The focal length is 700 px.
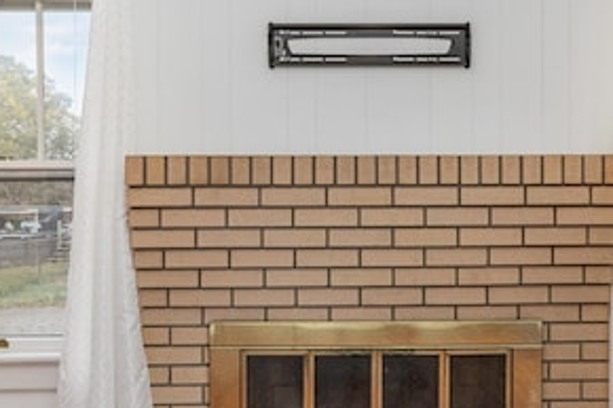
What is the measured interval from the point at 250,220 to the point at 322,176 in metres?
0.27

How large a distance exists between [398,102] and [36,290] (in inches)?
56.7

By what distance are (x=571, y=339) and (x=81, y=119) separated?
1.76 metres

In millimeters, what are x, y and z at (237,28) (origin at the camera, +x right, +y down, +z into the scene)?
(-223, -589, 2427)

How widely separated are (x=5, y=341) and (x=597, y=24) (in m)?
2.29

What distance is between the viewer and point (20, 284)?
8.51ft

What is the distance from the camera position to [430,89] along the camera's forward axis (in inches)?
93.3

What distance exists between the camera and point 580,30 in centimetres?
232

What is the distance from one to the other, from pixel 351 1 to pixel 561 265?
113 cm

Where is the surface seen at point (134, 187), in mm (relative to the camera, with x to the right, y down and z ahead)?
(-539, -51, 2306)

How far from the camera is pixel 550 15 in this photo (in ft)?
7.67

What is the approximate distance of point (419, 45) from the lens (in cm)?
236

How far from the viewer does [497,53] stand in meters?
2.35

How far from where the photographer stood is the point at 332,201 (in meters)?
2.28

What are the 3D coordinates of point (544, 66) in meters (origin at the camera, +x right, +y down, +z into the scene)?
(0.81, -0.47, 2.34)

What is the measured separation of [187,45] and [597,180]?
56.3 inches

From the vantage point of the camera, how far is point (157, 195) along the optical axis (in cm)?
230

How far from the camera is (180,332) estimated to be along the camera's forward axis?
2326 mm
